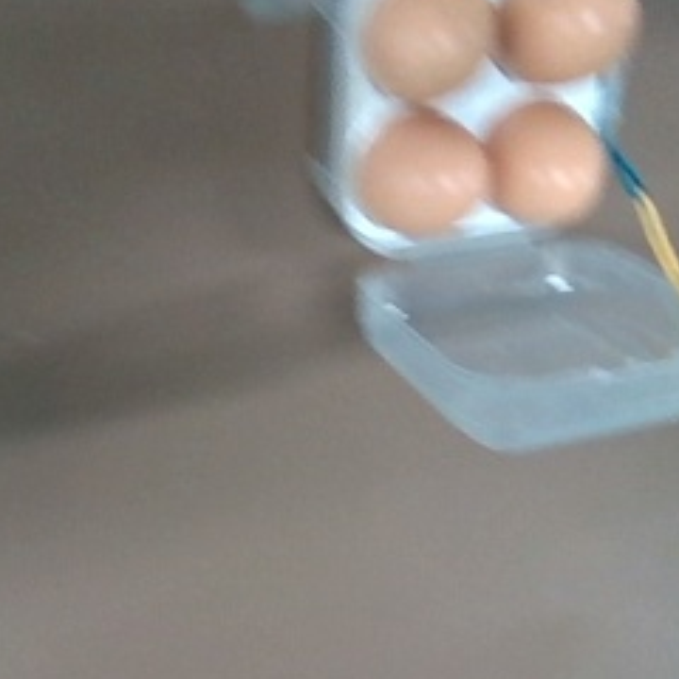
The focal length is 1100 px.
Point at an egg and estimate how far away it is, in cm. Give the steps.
Location: (428, 26)
Endpoints: (363, 35), (493, 35)
Apparent size = 493 - 363 = 130 px
Real size ≈ 4.3 cm
Depth = focal length × real size / apparent size = 1100 × 4.3 / 130 = 36.4 cm
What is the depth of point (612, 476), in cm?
54.5
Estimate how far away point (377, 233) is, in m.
0.39
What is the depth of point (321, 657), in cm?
54.3
